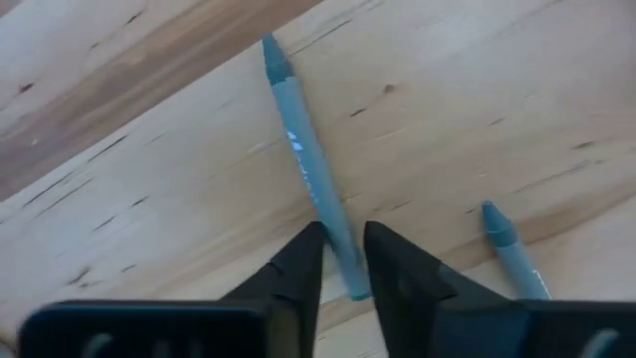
Q1. Which edge of the photo, left or right, is the short grey-blue crayon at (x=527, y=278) farther from?
A1. left

Q2. Is the short grey-blue crayon closer to the image's left edge than to its right edge?
A2. no

